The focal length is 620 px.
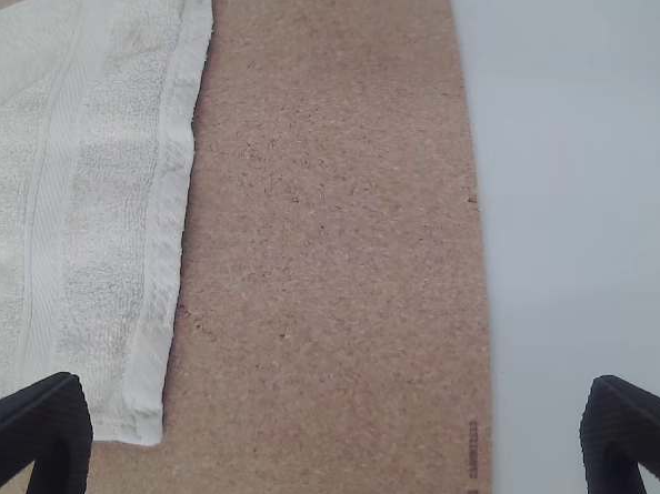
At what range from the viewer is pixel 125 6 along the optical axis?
1.029 ft

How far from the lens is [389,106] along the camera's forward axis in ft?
0.913

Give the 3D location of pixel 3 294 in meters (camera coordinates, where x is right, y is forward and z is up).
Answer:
(-0.164, 0.265, -0.023)

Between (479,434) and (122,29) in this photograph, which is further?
(122,29)

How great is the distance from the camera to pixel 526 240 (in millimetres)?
255

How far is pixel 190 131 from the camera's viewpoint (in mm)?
280

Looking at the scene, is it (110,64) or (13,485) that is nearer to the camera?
(13,485)

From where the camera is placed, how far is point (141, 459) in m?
0.242

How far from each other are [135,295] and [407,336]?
0.119 meters

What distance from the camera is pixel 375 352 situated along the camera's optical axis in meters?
0.246

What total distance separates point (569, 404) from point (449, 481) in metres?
0.060

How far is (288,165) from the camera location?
273 millimetres

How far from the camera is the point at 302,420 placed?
241 millimetres

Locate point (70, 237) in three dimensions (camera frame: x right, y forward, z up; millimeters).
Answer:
(-124, 269, 5)

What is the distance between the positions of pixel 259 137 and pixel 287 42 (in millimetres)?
56

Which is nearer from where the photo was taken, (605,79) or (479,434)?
(479,434)

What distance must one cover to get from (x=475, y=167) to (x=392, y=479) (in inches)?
5.51

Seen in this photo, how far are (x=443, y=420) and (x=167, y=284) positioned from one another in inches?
5.12

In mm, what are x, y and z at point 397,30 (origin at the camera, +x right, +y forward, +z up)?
(33, 291, 110)

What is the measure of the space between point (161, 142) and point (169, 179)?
2.1cm

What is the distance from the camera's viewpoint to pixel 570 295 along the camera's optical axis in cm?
24.6
